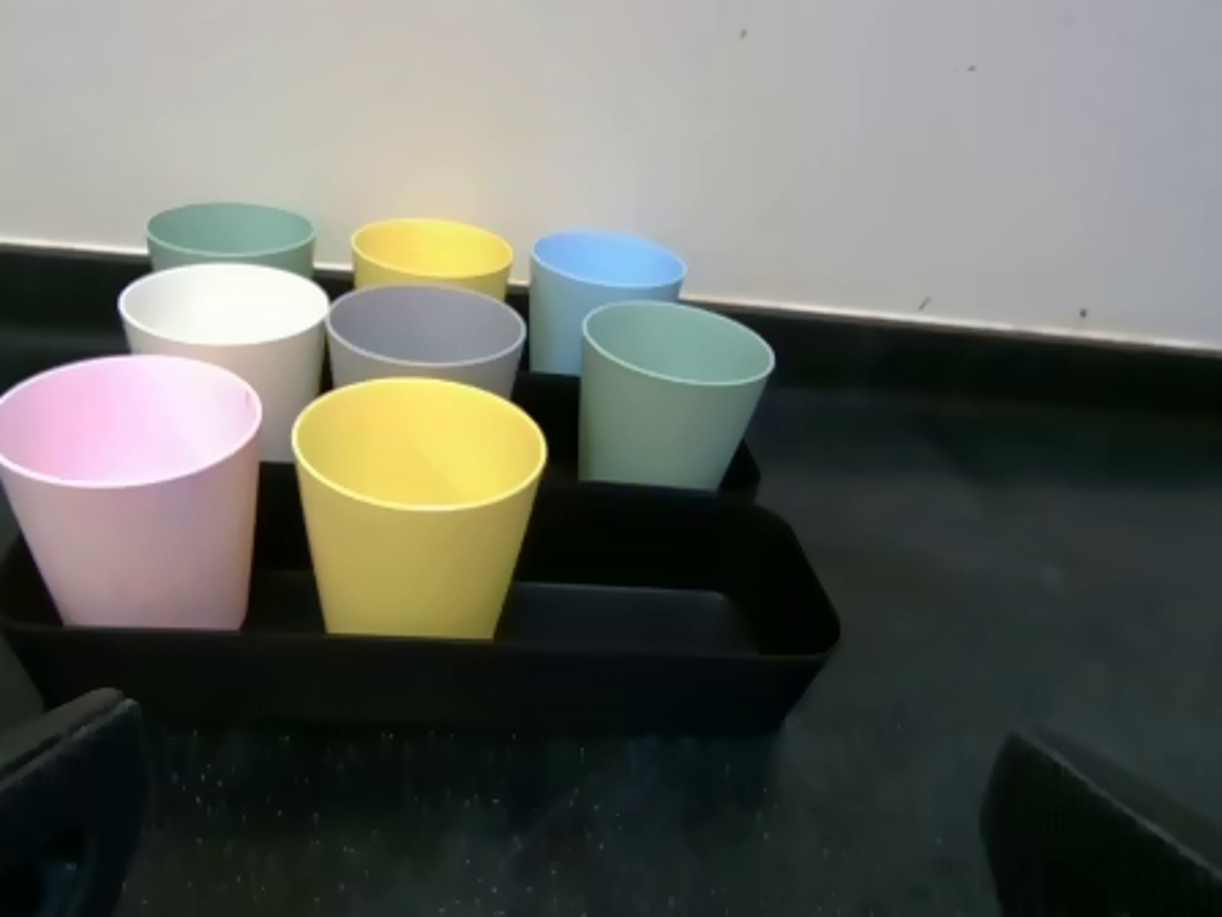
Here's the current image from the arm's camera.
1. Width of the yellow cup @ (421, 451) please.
2.5 in
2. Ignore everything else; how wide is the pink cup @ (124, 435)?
2.6 in
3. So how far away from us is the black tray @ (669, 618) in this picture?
13.4 in
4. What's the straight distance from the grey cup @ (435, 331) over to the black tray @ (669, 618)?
5.9 in
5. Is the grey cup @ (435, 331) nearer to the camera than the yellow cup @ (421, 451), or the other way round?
The yellow cup
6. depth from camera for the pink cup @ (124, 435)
11.1 in
